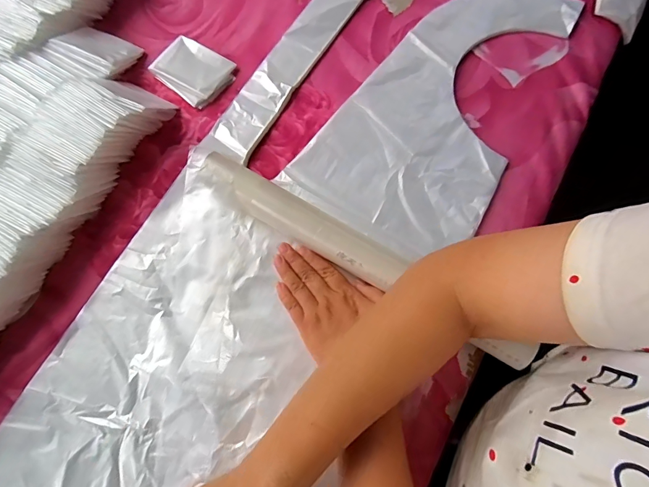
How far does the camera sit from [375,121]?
1.496 ft

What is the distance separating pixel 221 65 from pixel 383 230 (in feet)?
0.909

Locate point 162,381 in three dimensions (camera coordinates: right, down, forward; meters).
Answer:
(-0.154, 0.131, 0.362)

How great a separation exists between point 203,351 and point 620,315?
1.039 feet

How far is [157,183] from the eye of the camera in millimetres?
427

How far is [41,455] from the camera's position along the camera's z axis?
33.7 cm

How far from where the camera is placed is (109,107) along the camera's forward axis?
0.397 m

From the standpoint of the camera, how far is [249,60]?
19.01 inches

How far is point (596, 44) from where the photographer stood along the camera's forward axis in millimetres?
499

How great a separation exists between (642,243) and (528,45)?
15.57 inches

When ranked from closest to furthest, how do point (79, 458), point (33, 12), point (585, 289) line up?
point (585, 289) → point (79, 458) → point (33, 12)

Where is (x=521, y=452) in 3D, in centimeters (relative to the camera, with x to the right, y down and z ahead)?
(11.7, 12.5, 24.2)

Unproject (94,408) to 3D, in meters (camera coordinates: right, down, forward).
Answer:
(-0.215, 0.154, 0.354)

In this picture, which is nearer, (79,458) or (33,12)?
(79,458)

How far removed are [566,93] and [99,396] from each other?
1.995 ft

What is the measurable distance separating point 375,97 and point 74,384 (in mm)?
437

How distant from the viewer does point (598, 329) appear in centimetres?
21.7

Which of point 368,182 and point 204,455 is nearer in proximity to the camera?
point 204,455

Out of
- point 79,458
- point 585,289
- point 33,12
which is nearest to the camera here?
point 585,289

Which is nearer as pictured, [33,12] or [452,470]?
[452,470]

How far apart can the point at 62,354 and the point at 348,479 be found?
288mm

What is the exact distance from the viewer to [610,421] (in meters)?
0.201

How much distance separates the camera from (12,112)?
0.402 meters
